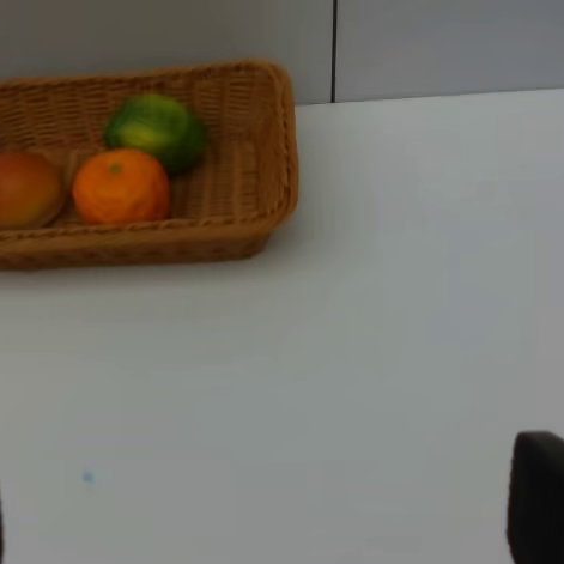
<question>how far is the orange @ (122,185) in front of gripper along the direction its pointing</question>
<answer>about 423 millimetres</answer>
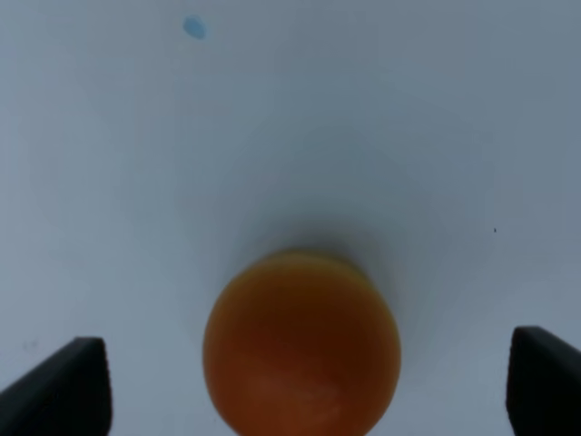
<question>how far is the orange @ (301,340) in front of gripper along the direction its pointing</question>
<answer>about 42 millimetres</answer>
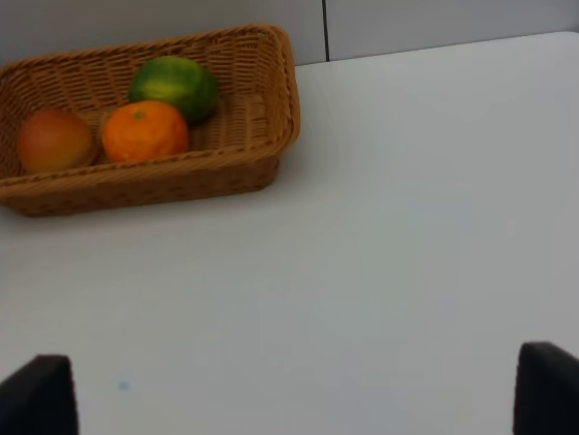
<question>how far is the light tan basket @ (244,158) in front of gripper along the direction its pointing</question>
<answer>about 357 millimetres</answer>
